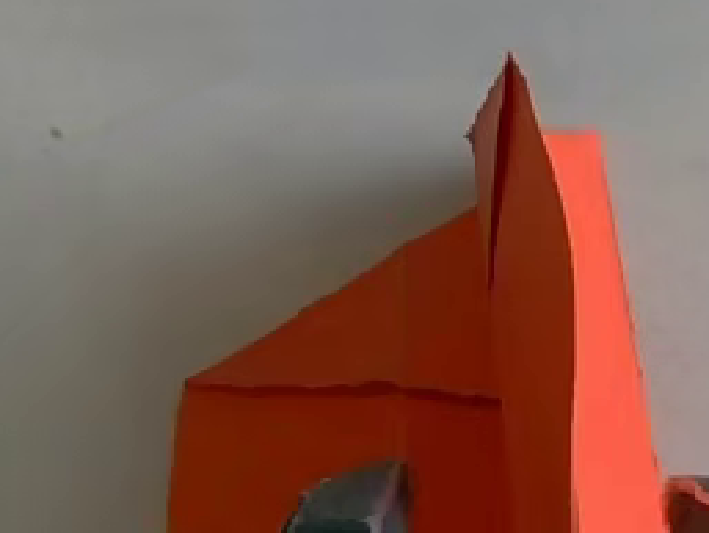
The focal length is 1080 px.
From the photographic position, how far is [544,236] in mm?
132

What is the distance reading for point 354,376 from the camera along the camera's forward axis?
0.162 metres

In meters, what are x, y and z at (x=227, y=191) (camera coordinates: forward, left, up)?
(0.205, 0.023, 0.013)

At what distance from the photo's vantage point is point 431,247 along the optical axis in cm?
18.7

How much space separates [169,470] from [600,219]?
87 mm

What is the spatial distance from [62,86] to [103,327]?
61 mm

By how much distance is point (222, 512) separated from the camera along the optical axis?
0.505 feet

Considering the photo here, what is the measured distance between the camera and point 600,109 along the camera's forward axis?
22.8cm

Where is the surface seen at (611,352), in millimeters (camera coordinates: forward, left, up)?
(171, -42, -14)

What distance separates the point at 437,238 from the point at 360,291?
17mm

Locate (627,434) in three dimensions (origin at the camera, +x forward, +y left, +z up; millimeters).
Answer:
(160, -42, -26)

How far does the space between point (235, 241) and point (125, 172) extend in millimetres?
26

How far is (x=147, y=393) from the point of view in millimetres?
173

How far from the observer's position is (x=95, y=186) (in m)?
0.203

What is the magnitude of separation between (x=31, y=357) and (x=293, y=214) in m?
0.053

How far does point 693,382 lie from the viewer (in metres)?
0.179

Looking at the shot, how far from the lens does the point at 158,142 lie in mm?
213

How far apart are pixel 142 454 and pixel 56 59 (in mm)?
96
